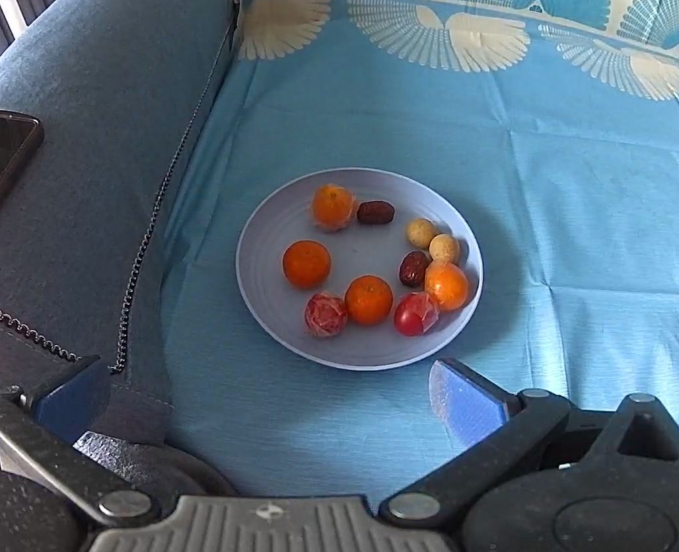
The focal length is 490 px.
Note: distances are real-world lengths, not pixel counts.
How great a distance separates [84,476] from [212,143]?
47.2 cm

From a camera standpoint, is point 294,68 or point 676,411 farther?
point 294,68

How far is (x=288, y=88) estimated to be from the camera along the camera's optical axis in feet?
1.809

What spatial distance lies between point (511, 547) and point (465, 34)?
0.707m

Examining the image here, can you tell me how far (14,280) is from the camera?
23.4 cm

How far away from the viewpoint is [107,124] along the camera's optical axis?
32.7 cm

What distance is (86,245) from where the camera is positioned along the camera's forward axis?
290 mm

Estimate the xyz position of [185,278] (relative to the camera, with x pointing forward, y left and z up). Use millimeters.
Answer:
(389, 125, -3)

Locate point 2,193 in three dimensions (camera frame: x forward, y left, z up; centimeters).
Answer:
(24.0, 19.9, 4.7)

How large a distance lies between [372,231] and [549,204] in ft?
0.626

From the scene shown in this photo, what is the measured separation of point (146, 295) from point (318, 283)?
13.3 cm

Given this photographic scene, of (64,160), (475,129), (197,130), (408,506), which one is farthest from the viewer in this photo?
(475,129)

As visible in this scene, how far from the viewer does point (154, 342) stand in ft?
1.116

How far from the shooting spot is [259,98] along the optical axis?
54.0 centimetres

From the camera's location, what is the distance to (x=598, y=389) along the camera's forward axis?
0.352 metres

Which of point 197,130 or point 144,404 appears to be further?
point 197,130

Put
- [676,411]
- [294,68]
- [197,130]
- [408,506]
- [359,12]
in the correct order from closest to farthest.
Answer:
1. [408,506]
2. [676,411]
3. [197,130]
4. [294,68]
5. [359,12]

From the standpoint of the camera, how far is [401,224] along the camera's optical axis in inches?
16.92

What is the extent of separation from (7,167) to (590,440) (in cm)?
31.5

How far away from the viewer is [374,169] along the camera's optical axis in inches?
17.42

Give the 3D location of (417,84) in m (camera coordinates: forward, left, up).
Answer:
(0.564, -0.099, 0.230)

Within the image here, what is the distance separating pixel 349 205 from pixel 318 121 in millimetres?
154

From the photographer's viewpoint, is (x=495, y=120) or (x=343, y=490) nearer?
(x=343, y=490)
